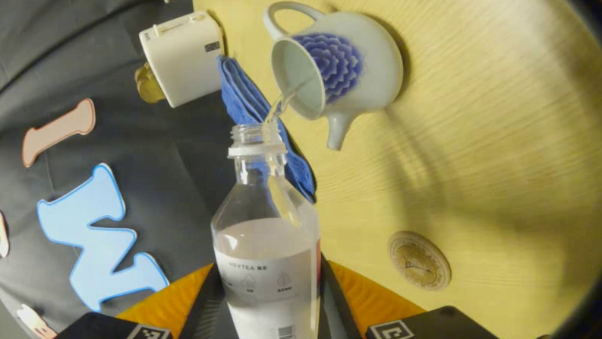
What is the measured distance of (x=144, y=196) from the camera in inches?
17.70

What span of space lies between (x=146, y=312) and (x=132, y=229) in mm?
482

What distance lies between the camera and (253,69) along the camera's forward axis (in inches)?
15.06

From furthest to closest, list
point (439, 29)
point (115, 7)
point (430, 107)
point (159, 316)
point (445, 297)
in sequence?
point (115, 7), point (445, 297), point (430, 107), point (439, 29), point (159, 316)

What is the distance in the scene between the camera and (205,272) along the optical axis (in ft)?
0.399

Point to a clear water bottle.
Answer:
[268,251]

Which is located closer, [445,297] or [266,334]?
[266,334]

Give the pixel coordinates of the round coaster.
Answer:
(420,261)

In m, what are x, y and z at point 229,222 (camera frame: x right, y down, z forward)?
(-0.035, 0.031, 0.116)

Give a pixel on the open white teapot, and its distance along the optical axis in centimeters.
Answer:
[340,69], 12.2 centimeters

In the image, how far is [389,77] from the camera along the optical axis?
138mm

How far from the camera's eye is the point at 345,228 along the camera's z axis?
15.41 inches

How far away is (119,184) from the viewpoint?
42.7cm

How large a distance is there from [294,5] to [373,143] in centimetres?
16.3

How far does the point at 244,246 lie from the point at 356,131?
18.9 cm

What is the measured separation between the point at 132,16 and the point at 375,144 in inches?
27.00

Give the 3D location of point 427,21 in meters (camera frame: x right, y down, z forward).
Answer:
(0.083, -0.100, 0.107)

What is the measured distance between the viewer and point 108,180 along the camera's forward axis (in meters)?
0.418

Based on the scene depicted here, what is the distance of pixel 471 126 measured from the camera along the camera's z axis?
0.128 meters

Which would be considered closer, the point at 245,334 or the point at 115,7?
the point at 245,334
